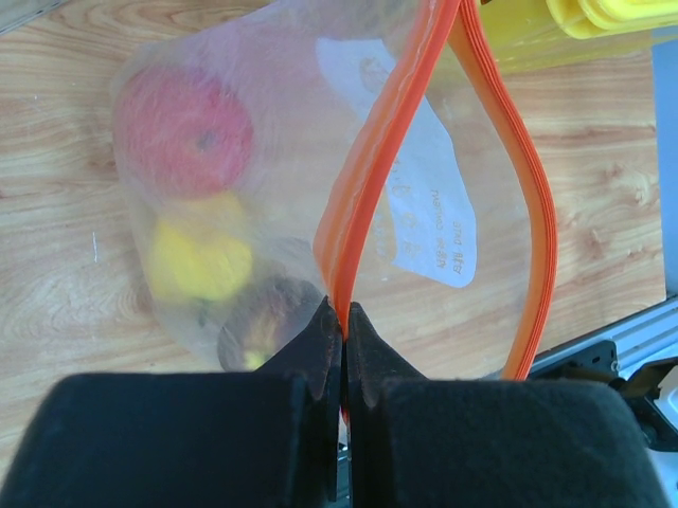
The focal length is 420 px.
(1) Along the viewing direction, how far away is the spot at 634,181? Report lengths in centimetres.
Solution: 57.3 centimetres
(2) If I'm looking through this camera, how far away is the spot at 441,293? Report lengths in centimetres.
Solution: 43.4 centimetres
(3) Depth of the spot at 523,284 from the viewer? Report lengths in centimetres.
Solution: 48.7 centimetres
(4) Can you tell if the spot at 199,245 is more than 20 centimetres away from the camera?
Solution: yes
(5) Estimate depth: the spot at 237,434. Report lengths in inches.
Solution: 1.2 inches
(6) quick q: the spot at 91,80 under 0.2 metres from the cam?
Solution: no
